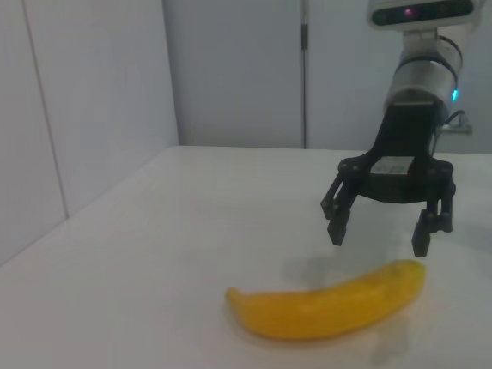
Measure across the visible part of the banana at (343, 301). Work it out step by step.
Actual size ~ 16.1 cm
Edges: (238, 319), (420, 289)
Apparent size = sqrt((420 - 238)**2 + (319 - 289)**2) = 184 px
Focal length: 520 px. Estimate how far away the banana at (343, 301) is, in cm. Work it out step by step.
Distance from the camera = focal length * actual size / apparent size = 520 * 16.1 / 184 = 45.5 cm
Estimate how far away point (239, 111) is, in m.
0.941
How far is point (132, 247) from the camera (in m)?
0.604
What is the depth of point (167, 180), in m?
0.807
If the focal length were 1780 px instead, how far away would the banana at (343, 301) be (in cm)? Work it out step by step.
Distance from the camera = focal length * actual size / apparent size = 1780 * 16.1 / 184 = 155.8 cm
